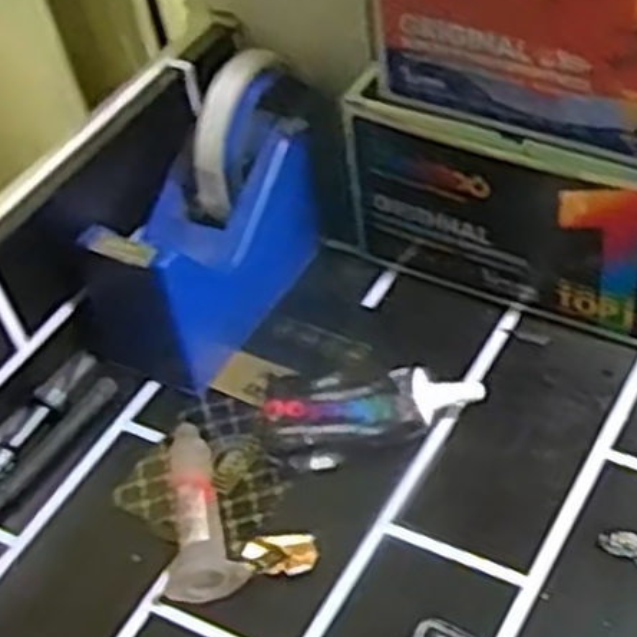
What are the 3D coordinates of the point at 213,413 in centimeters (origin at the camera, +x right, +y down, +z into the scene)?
(-5.0, 4.7, 51.7)

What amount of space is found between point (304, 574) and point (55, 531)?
0.118 m

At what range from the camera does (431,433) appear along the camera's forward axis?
1.587 ft

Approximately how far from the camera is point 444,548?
445 millimetres

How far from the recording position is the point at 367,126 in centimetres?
52.2

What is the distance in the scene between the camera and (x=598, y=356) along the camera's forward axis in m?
0.507

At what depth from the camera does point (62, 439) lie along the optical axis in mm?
505

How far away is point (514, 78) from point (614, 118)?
0.147ft

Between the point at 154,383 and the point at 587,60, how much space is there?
0.251 meters

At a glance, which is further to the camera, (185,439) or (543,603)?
(185,439)

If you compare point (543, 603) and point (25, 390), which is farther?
point (25, 390)

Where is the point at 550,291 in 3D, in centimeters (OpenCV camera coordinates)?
(11.2, -1.2, 51.9)

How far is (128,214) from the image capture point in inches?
22.16

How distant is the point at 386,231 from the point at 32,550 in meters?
0.230

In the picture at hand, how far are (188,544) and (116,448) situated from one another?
87mm

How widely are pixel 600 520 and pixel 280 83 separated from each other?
25.7 centimetres

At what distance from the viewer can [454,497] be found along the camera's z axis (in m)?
0.462

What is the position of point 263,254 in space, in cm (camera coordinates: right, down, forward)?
(-2.7, -3.0, 54.5)

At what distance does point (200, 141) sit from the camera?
0.530 m

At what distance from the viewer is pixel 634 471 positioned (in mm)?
458
